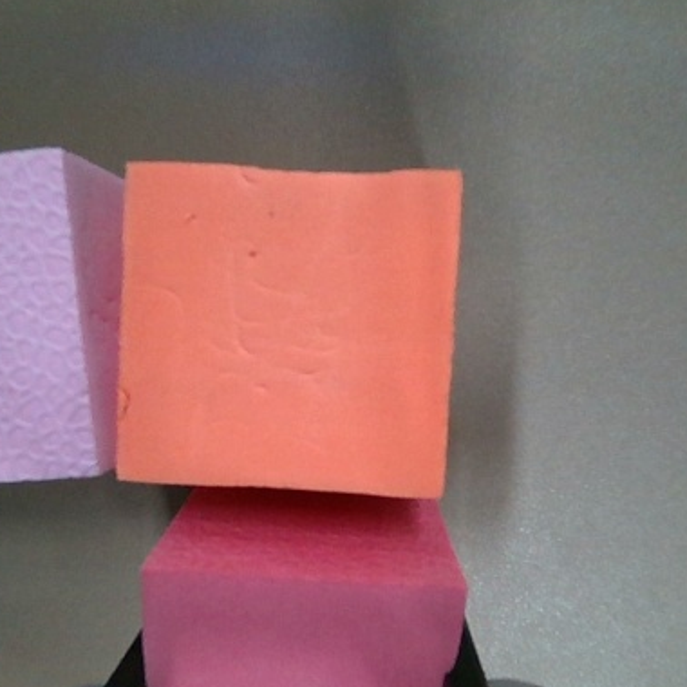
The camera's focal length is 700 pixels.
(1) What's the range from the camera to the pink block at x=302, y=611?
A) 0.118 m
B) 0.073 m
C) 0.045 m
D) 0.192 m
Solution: A
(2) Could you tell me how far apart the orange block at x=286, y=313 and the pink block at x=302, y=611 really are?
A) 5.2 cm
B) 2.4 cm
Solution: A
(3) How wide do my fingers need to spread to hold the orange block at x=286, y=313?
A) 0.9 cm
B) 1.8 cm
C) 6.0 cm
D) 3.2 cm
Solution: C
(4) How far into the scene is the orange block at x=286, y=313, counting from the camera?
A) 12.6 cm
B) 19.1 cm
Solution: A
